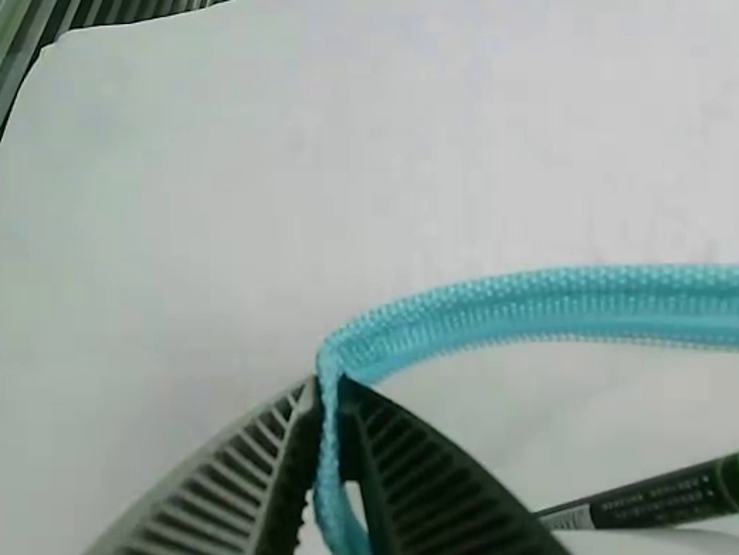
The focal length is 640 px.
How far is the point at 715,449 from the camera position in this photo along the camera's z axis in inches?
9.68

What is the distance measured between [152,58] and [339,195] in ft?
0.585

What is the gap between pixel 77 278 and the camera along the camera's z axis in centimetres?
37.7

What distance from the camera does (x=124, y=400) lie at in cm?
33.9

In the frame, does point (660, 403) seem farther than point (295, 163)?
No

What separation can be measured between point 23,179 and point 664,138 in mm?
383

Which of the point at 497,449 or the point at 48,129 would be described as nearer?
the point at 497,449

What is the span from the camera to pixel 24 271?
392 mm

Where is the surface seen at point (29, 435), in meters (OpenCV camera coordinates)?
(-0.185, 0.085, 0.351)

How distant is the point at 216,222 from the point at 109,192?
0.272ft

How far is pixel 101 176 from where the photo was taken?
39.7 centimetres

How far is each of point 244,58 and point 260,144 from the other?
0.212 feet

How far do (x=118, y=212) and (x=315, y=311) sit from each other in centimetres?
15.0

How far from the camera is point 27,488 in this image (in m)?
0.341

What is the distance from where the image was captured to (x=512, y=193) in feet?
1.001

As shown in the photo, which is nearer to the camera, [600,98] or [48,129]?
[600,98]

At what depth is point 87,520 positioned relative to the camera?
1.065ft

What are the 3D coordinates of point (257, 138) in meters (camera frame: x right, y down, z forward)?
(-0.065, -0.080, 0.368)

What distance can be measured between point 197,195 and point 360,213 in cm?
10.3

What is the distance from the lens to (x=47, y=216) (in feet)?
1.316

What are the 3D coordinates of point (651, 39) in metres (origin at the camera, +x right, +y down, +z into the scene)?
(0.136, -0.114, 0.307)
